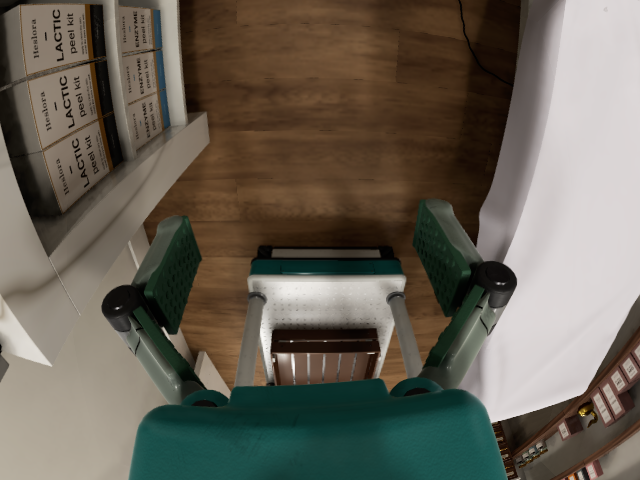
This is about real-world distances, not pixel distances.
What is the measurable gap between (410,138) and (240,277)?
929mm

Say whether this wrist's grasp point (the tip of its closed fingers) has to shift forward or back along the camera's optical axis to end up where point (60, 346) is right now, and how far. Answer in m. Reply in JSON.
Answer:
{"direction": "forward", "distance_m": 0.200}

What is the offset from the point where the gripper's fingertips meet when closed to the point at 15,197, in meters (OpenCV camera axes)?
(-0.358, -0.046, 0.126)

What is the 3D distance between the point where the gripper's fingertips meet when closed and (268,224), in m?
1.149

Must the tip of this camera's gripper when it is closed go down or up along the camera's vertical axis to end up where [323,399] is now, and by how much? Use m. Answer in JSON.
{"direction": "down", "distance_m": 0.036}

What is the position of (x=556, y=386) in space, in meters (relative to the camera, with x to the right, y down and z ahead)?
(0.866, 0.536, 0.873)

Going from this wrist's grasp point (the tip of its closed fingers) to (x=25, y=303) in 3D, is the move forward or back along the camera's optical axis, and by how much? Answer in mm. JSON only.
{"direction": "forward", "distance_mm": 141}

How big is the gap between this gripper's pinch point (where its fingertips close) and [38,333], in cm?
41.3

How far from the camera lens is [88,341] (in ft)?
2.743

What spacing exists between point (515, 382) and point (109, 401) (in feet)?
4.599

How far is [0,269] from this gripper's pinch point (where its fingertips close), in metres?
0.374

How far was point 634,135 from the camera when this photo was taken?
426 mm

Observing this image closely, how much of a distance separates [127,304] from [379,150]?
1102 millimetres

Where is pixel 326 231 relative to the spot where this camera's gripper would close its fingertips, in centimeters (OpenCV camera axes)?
(3.3, -2.9, 115.6)

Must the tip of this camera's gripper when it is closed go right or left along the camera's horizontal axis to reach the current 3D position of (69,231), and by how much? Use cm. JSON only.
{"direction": "left", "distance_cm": 36.7}

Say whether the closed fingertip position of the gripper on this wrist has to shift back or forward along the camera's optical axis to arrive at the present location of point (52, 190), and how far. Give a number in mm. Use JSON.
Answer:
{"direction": "forward", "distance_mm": 253}

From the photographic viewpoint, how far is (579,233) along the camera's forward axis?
1.862ft

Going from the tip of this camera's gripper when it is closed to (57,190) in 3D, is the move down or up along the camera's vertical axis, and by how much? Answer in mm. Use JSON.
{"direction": "up", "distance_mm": 76}

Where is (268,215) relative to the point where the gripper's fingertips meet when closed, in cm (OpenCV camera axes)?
(-19.4, -9.1, 110.7)

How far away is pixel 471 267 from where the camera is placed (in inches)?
3.97
